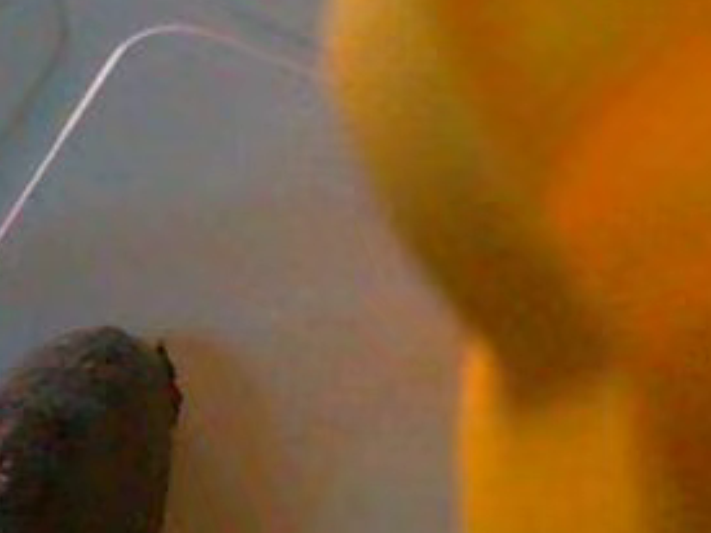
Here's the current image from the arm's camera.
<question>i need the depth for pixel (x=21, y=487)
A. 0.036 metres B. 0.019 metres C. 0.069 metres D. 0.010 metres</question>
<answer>C</answer>
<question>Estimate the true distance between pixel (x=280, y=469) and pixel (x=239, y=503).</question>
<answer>0.005 metres</answer>
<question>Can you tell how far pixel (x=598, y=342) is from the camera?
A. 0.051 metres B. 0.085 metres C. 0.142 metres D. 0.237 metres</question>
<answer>B</answer>
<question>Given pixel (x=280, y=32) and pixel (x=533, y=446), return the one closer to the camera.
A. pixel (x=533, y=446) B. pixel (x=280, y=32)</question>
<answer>A</answer>
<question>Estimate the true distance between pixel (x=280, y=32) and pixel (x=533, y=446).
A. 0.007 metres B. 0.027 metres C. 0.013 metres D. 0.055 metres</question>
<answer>D</answer>
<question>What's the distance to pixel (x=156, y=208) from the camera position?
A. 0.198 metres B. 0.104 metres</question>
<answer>B</answer>
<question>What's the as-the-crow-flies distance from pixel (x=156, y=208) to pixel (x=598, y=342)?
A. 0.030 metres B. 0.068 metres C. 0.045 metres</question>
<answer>C</answer>
